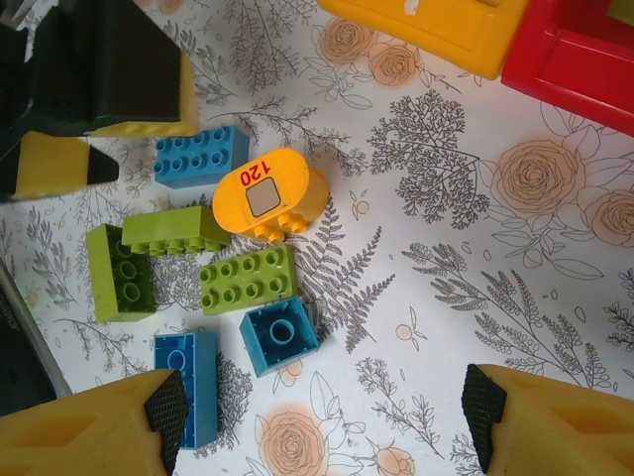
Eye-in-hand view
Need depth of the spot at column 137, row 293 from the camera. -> around 10.3 in
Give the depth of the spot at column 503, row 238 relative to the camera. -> around 7.6 in
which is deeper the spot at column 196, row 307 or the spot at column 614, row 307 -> the spot at column 196, row 307
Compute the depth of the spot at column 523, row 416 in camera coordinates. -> around 2.7 in
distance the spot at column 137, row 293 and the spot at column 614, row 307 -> around 10.7 in
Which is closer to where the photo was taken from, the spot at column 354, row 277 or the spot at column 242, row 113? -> the spot at column 354, row 277
